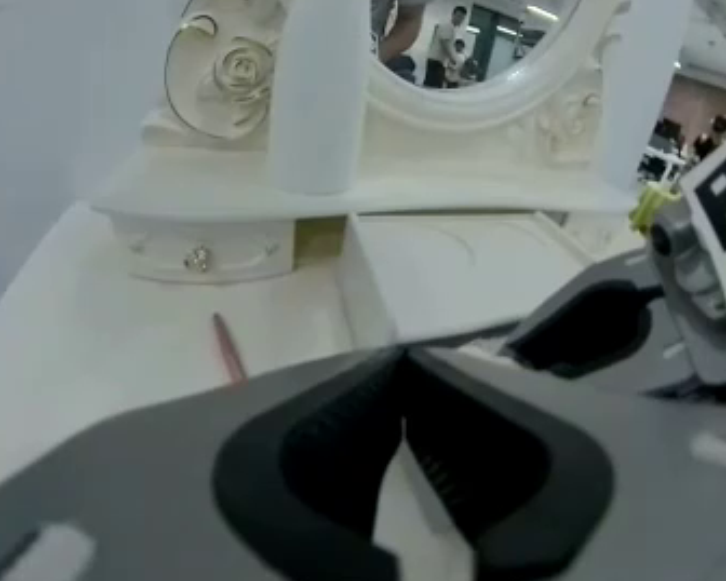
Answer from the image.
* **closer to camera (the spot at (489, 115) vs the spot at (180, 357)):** The spot at (180, 357)
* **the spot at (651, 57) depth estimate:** 40.1 centimetres
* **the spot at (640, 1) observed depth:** 29.4 centimetres
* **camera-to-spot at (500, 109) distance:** 37.5 centimetres
